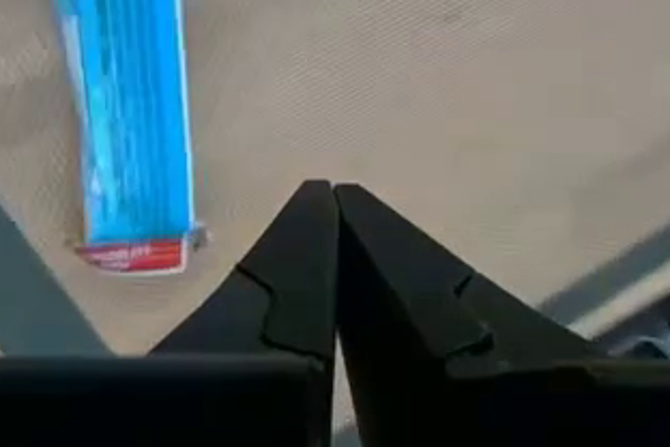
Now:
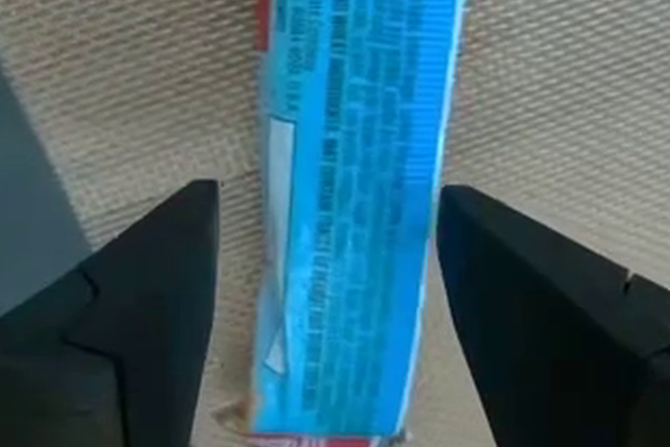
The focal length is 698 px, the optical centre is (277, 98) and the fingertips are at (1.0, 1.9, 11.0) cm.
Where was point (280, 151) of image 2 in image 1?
[70, 38]
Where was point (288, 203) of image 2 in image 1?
[82, 72]
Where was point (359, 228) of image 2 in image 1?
[133, 80]
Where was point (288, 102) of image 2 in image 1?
[70, 1]
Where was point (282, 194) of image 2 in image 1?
[76, 67]
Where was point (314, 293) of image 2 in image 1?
[112, 133]
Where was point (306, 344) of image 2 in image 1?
[112, 170]
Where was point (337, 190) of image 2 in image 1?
[115, 57]
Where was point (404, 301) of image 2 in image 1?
[174, 124]
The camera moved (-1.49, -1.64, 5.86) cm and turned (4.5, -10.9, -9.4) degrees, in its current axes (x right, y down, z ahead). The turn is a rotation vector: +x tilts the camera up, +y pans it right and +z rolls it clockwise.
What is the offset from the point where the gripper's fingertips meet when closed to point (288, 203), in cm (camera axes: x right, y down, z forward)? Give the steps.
In image 1: (82, 72)
Lens distortion: small
Without the rotation = (82, 72) rotated by (-4.5, 10.9, 9.4) degrees = (221, 107)
Shift in y = 107 - 203 = -96 px
Pixels from centre = 107 - 98 = 9 px
Depth = (focal length * move down - pixels from centre * move ahead) / shift = (698 * (-1.64) - 9 * 5.86) / (-96) = (-1144.72 - 52.74) / (-96) = -1197.46 / (-96) = 12.5 cm
Right of the camera = (x - centre x) * depth / focal length = (288 - 277) * 12.5 / 698 = 0.2 cm
Down from the camera = (y - centre y) * depth / focal length = (203 - 98) * 12.5 / 698 = 1.9 cm
Offset = (right, down, depth) - fingertips = (0.2, 1.9, 12.5) - (1.0, 1.9, 11.0) = (-0.8, 0.0, 1.5) cm
Between the fingers? maybe
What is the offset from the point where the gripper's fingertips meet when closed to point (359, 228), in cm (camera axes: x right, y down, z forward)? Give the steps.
In image 1: (133, 80)
Lens distortion: small
Without the rotation = (133, 80) rotated by (-4.5, 10.9, 9.4) degrees = (268, 123)
Shift in y = 123 - 228 = -105 px
Pixels from centre = 123 - 98 = 25 px
Depth = (focal length * move down - pixels from centre * move ahead) / shift = (698 * (-1.64) - 25 * 5.86) / (-105) = (-1144.72 - 146.5) / (-105) = -1291.22 / (-105) = 12.3 cm
Right of the camera = (x - centre x) * depth / focal length = (359 - 277) * 12.3 / 698 = 1.4 cm
Down from the camera = (y - centre y) * depth / focal length = (228 - 98) * 12.3 / 698 = 2.3 cm
Offset = (right, down, depth) - fingertips = (1.4, 2.3, 12.3) - (1.0, 1.9, 11.0) = (0.4, 0.4, 1.3) cm
Between the fingers? maybe
